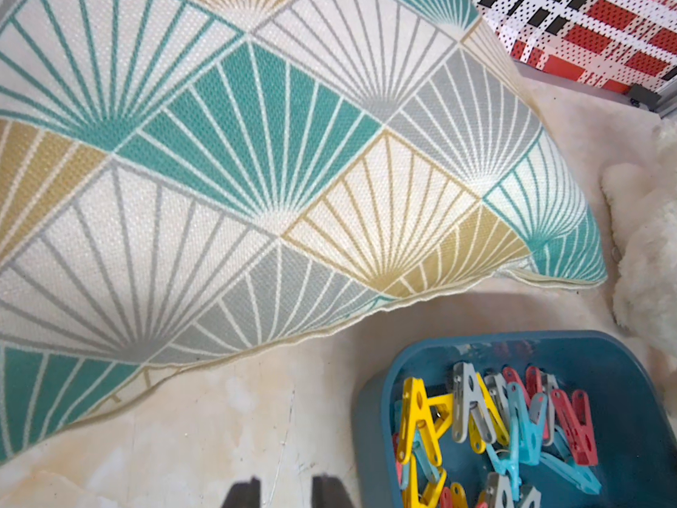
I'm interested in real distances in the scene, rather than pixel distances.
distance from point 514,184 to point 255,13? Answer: 6.6 in or so.
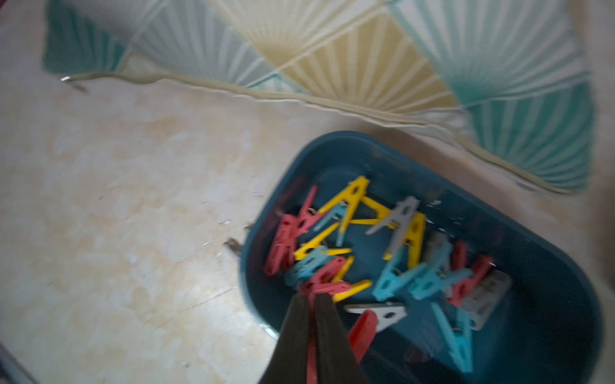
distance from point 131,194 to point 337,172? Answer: 10.0 in or so.
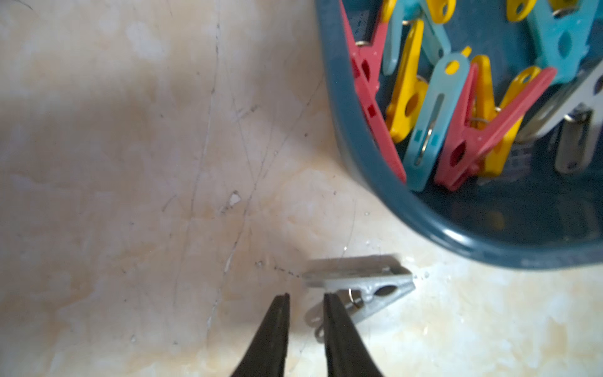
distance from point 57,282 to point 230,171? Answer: 4.2 in or so.
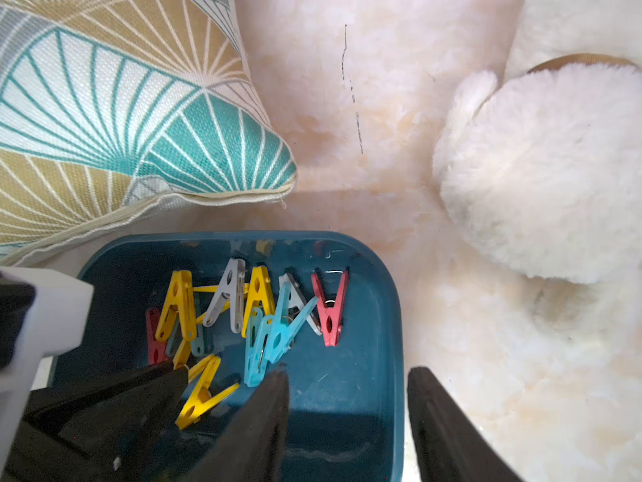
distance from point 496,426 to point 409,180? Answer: 7.5 in or so.
